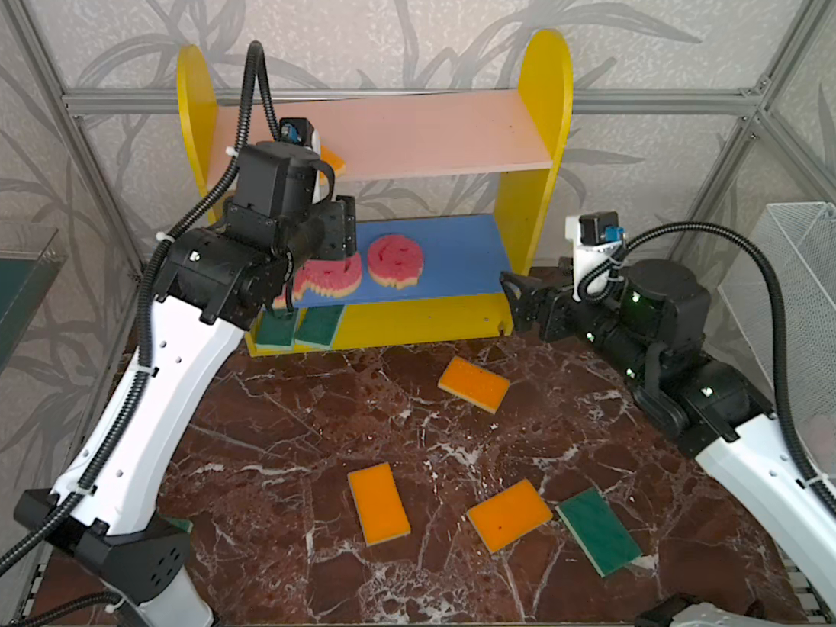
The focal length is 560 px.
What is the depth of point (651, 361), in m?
0.534
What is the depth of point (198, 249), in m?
0.452
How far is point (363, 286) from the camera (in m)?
1.011
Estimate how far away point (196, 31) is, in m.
0.892
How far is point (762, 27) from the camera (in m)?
0.887
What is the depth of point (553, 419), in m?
1.000
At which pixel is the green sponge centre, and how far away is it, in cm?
(318, 330), 109.5 cm
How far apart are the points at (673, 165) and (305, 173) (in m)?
0.899
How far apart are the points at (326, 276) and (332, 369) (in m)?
0.199
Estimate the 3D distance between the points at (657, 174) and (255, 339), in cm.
85.3
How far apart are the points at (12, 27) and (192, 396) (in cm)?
75.3
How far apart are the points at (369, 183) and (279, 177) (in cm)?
68.2
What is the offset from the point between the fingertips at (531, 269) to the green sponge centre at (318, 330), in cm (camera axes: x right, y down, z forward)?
-31.0, 8.8, 39.2
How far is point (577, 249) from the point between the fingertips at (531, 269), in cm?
11.1
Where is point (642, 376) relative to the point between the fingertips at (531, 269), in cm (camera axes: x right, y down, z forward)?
6.5, 11.6, -16.1
